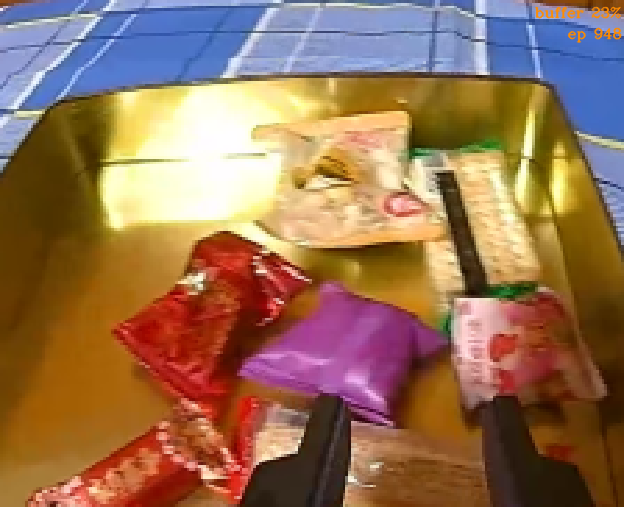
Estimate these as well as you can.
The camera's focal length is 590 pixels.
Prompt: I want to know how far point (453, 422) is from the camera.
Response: 0.214 m or so.

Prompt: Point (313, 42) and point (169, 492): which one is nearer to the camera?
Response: Point (169, 492) is nearer.

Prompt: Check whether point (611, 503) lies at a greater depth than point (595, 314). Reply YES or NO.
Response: NO.

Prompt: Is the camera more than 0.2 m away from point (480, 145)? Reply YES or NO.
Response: YES.

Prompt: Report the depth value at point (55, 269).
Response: I'd estimate 0.291 m.

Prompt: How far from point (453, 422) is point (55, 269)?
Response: Close to 0.211 m.

